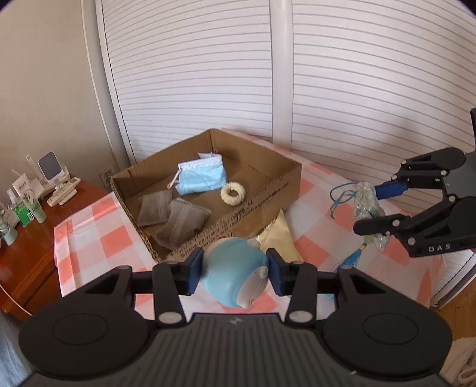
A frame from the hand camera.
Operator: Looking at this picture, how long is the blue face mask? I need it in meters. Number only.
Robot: 0.102
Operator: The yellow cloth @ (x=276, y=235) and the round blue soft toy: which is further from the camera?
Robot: yellow cloth
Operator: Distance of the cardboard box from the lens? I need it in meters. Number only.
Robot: 0.427
